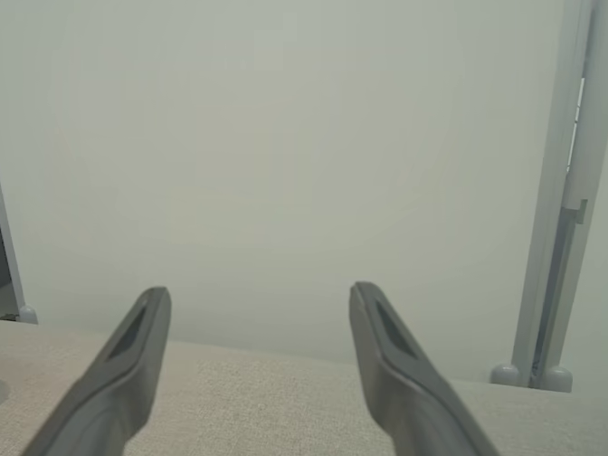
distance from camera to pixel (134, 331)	9 centimetres.
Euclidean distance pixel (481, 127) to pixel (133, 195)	56 centimetres.
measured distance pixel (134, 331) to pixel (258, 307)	70 centimetres.
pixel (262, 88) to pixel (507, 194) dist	38 centimetres.
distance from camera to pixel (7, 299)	157 centimetres.
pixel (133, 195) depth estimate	77 centimetres.
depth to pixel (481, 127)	64 centimetres.
